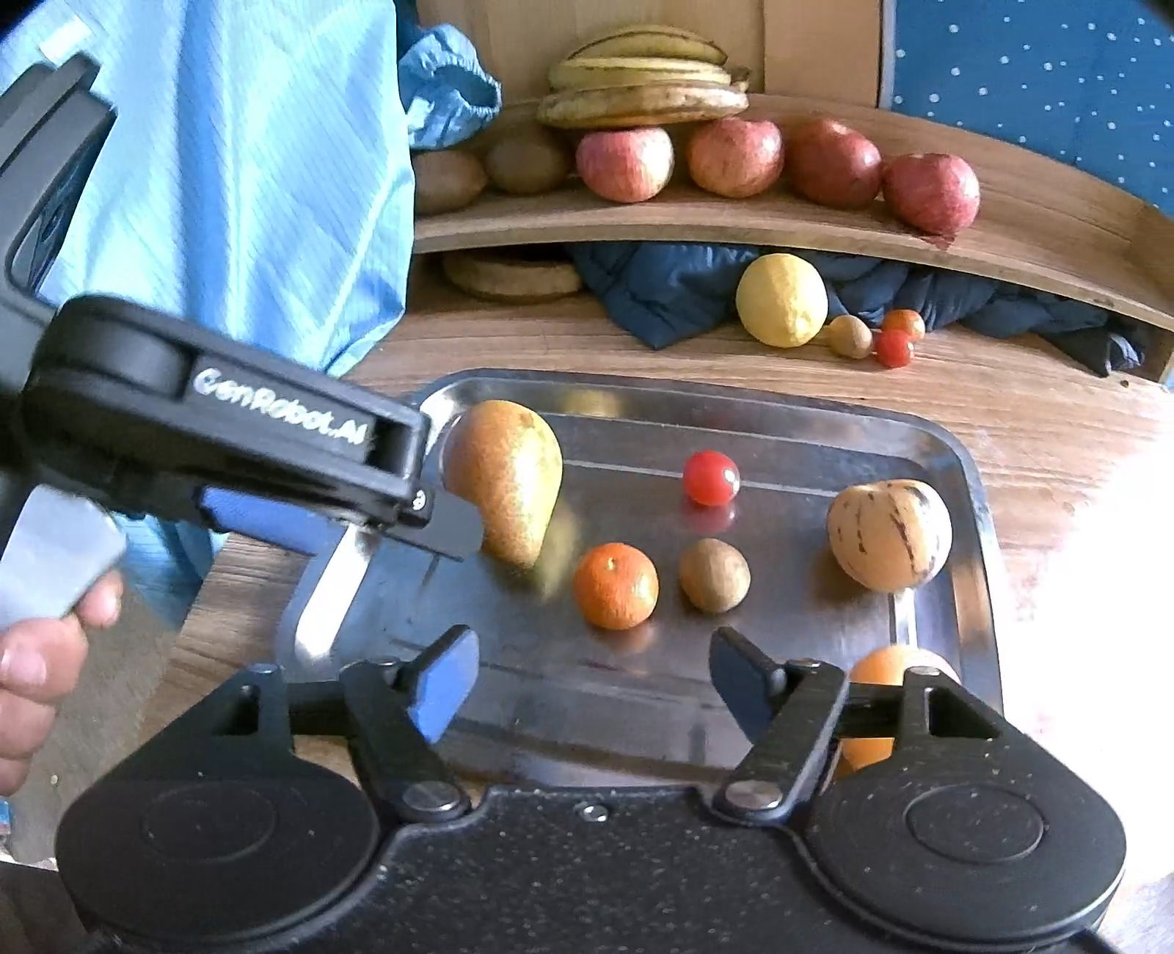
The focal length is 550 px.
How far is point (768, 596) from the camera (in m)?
0.218
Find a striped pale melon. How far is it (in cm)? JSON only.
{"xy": [888, 534], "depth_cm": 18.2}
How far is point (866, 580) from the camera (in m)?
0.195
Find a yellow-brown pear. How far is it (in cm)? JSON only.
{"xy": [507, 478], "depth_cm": 21.8}
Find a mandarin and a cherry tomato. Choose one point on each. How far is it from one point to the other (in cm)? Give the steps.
Mandarin: pixel (615, 585), depth ≈ 20.1 cm
Cherry tomato: pixel (710, 478), depth ≈ 24.0 cm
Offset across the image ≈ 6.1 cm
Depth offset = 24.0 - 20.1 = 3.9 cm
Total distance = √(offset across the image² + depth offset²) = √(6.1² + 3.9²) = 7.2 cm
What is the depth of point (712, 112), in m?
0.276
